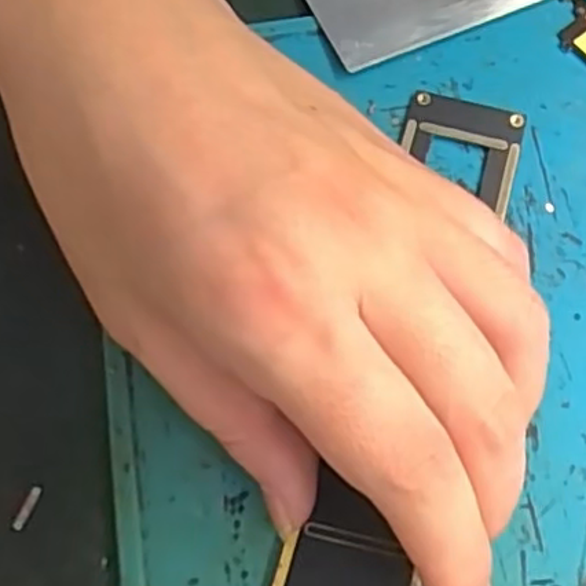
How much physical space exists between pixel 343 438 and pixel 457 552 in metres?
0.035

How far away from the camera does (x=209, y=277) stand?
164 millimetres

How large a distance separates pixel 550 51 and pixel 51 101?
0.150 metres

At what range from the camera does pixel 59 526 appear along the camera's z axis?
22.8 centimetres

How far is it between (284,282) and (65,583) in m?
0.107

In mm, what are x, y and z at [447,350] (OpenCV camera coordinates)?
(32, 11, 167)

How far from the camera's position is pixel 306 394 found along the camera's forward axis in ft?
0.527

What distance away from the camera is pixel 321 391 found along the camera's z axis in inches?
6.27

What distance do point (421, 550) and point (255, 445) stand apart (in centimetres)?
4.9

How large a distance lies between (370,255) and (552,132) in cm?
10.5

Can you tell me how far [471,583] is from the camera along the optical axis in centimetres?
17.5

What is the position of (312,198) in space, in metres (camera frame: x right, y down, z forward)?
(0.005, -0.019, 0.169)

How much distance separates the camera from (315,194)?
170 mm

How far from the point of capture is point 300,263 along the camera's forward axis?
0.162 meters

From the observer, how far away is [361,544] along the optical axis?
212mm

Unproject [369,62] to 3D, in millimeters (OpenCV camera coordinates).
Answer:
(24, -71, 250)

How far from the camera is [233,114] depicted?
0.177 metres
